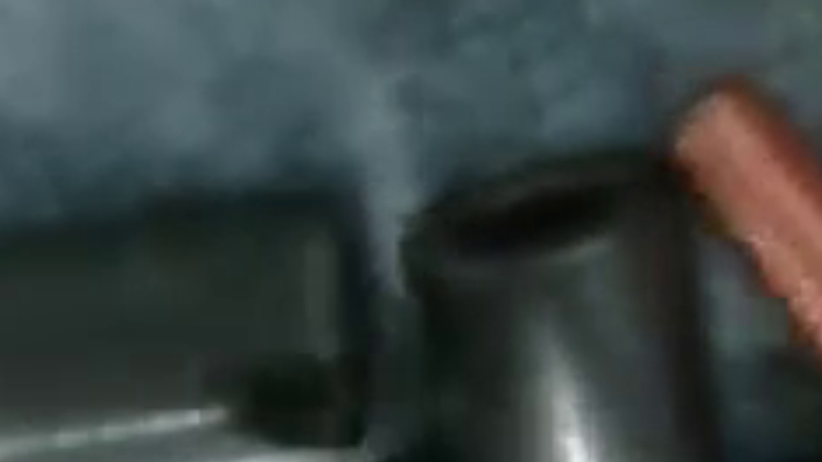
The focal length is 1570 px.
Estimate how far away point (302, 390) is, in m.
0.10
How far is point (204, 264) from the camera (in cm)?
10.0
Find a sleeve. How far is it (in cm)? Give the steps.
Position in the image: (564, 397)
Opposite edges: (466, 445), (716, 413)
Span in pixels = √((716 - 466)² + (445 - 413)²) = 252 px
Physical span ≈ 1.6 cm
Depth = focal length × physical span / span in pixels = 1570 × 1.6 / 252 = 10.0 cm
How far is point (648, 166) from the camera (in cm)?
10.4
